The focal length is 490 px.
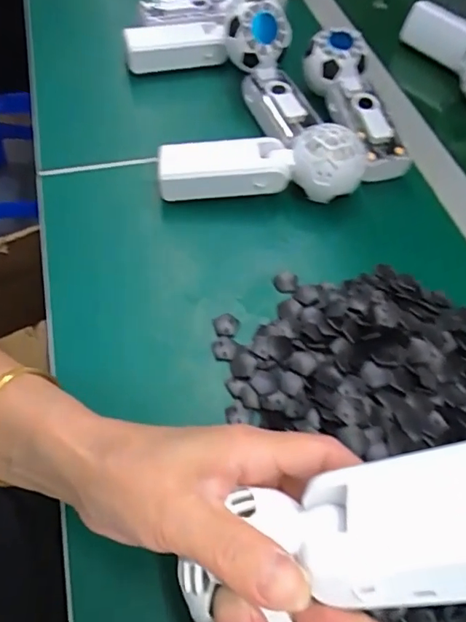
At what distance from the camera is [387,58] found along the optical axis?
623 millimetres

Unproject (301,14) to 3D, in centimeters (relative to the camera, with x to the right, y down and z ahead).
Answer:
(10.0, -43.4, 71.0)

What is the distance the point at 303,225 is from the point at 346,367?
0.147 metres

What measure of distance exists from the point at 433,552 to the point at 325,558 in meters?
0.037

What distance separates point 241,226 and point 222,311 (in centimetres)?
8.7

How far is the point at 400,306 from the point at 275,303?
0.301ft

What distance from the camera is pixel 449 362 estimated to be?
33.6 cm

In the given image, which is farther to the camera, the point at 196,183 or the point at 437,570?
the point at 196,183

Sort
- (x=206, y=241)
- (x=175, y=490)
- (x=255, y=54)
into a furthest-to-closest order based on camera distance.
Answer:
(x=255, y=54) → (x=206, y=241) → (x=175, y=490)

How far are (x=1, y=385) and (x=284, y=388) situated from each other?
6.72 inches

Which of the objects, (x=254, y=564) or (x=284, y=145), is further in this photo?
(x=284, y=145)

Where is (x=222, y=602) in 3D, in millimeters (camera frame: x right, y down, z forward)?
(-4, 108, 179)

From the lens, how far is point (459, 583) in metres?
0.152

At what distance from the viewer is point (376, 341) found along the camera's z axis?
1.088ft

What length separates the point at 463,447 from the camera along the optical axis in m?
0.173

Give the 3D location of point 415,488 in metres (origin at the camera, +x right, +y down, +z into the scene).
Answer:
(0.065, 0.063, 0.172)

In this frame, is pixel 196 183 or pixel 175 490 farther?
pixel 196 183

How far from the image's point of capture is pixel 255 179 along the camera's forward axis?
400mm

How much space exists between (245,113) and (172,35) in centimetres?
11.2

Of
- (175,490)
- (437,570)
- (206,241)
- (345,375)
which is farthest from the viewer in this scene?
(206,241)

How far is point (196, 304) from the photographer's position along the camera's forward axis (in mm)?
362

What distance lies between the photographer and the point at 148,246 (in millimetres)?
397

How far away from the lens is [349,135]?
1.304ft
